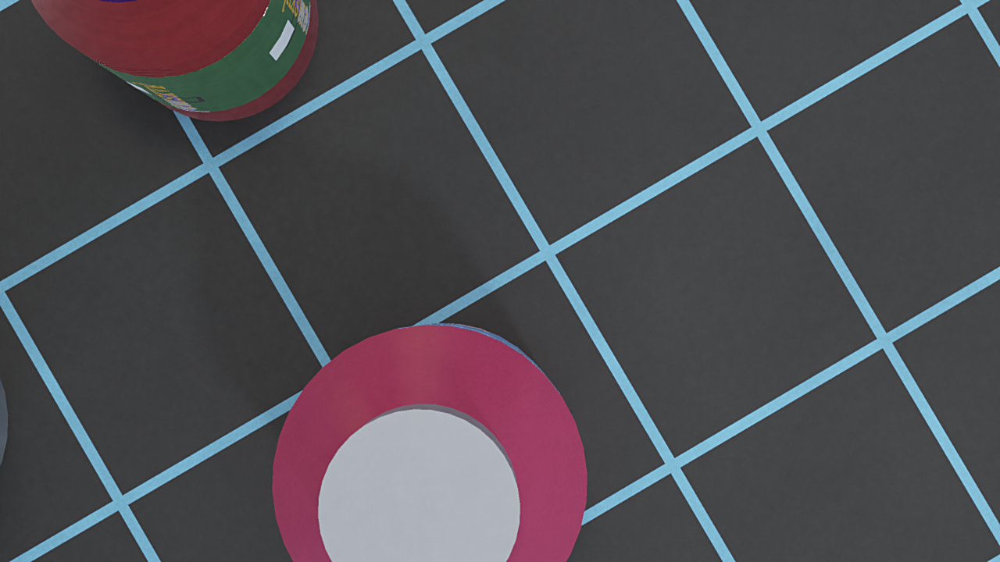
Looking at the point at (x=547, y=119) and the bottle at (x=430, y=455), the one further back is the point at (x=547, y=119).
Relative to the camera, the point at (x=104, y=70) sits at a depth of 32 centimeters.
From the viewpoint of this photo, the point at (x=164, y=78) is 26 centimeters away.
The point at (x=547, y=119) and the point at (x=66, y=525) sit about 14 centimeters from each other.
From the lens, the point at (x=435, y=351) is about 23 centimeters away.
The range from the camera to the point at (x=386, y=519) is 20 centimeters.
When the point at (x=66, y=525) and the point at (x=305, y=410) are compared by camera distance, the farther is the point at (x=66, y=525).
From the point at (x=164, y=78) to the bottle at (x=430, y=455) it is 10 centimeters.
